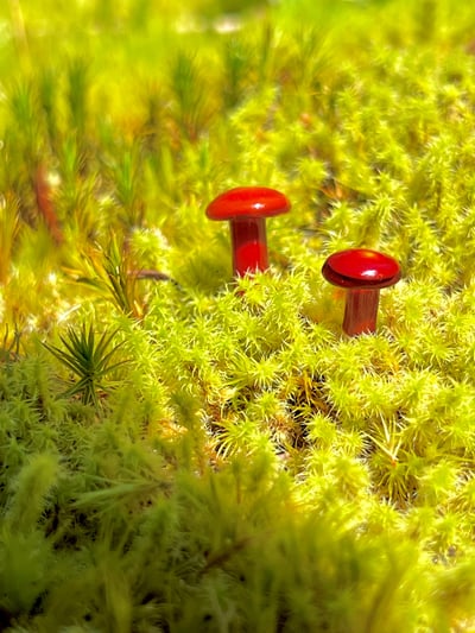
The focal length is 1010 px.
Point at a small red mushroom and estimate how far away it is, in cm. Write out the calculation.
Position in the image: (248, 223)
Edge pixels: (247, 272), (249, 187)
Size in the image = √((249 - 247)² + (272 - 187)²) = 85 px
True size ≈ 2.1 cm
Distance = focal length · true size / size in the image = 1010 · 2.1 / 85 = 25.0 cm
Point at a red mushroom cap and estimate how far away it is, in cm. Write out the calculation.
Position in the image: (248, 203)
Edge pixels: (207, 208), (287, 200)
Size in the image = √((287 - 207)² + (208 - 200)²) = 80 px
True size ≈ 2.0 cm
Distance = focal length · true size / size in the image = 1010 · 2.0 / 80 = 25.2 cm
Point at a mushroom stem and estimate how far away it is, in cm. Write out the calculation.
Position in the image: (248, 245)
Edge pixels: (248, 217), (249, 272)
Size in the image = √((249 - 248)² + (272 - 217)²) = 55 px
True size ≈ 1.4 cm
Distance = focal length · true size / size in the image = 1010 · 1.4 / 55 = 25.7 cm
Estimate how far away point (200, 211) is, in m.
0.29
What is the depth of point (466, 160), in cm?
27.7
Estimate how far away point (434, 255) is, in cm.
26.0
